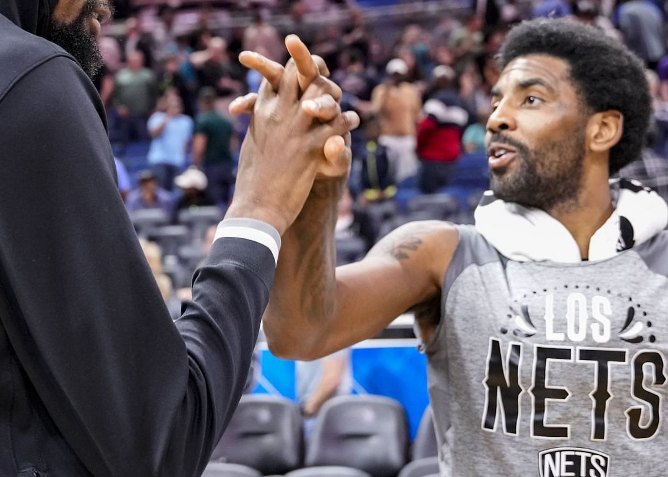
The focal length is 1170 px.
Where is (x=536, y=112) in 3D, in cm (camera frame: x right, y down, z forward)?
(46, -29, 271)

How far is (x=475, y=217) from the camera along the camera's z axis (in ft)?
8.92

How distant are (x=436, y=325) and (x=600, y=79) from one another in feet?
2.28

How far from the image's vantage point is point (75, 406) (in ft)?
4.09

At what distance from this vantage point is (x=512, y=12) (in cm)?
1542

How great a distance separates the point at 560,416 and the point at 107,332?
4.54 feet

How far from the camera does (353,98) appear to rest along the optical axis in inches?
463

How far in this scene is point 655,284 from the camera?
2551mm

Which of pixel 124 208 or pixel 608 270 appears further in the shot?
pixel 608 270

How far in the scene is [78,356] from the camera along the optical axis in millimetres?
1236

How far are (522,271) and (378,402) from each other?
300cm

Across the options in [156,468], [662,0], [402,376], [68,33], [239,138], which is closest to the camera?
[156,468]

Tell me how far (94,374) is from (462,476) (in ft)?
4.39

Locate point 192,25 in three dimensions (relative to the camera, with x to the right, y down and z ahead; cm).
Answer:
(-211, -319, 1742)

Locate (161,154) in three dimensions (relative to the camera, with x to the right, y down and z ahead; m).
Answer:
(-1.61, -0.78, 10.88)

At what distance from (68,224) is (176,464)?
292mm

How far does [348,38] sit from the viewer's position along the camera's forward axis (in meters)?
14.9

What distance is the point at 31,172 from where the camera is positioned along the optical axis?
1235 millimetres

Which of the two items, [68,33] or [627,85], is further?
[627,85]

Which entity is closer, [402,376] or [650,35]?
[402,376]

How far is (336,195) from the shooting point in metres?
2.02

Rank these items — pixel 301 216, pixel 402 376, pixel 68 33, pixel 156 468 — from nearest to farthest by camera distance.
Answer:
pixel 156 468 → pixel 68 33 → pixel 301 216 → pixel 402 376

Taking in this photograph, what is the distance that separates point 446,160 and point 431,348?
7417mm
